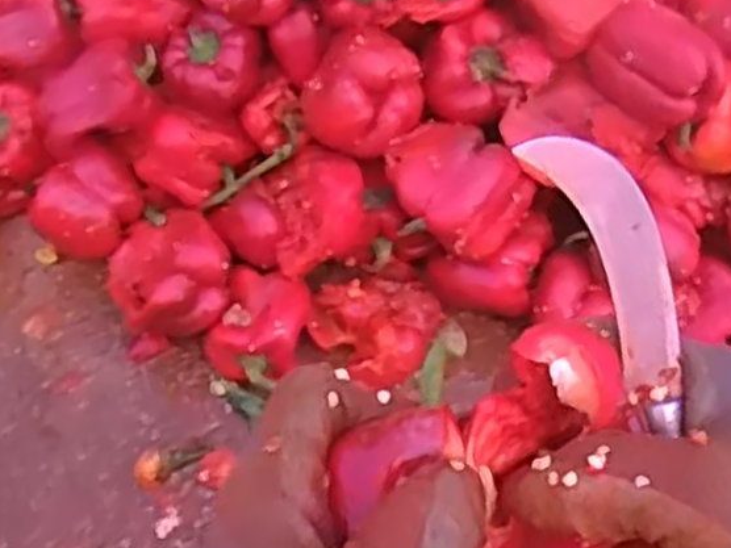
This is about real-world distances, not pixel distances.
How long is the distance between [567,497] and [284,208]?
1.917 ft

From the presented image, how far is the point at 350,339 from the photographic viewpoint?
842 mm

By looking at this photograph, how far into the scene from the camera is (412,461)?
0.948ft

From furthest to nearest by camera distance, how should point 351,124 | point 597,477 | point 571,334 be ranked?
1. point 351,124
2. point 571,334
3. point 597,477

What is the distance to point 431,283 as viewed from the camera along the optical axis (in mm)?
858

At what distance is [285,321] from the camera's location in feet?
2.60

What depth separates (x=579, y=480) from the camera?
270 millimetres

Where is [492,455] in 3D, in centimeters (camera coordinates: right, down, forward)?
(4.0, 5.7, 30.7)

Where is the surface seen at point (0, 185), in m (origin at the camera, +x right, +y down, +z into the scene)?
(-0.318, -0.077, 0.880)

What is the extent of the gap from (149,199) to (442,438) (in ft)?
2.04

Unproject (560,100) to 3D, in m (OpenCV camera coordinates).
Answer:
(0.153, -0.136, 0.778)

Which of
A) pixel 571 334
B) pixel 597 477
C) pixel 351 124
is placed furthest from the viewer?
pixel 351 124

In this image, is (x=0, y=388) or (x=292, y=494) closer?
(x=292, y=494)

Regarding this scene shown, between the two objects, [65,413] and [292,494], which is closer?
[292,494]

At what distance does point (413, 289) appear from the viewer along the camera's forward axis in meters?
0.86

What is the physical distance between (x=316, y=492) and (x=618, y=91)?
0.55 metres

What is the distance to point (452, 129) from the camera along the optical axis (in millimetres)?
775

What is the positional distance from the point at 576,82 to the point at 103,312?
1.477 ft

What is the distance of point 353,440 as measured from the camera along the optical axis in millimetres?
296

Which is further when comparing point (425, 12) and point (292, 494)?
point (425, 12)

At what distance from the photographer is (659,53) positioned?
2.310 ft

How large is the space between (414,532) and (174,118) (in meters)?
0.59

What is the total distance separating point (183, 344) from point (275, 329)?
10.8 cm
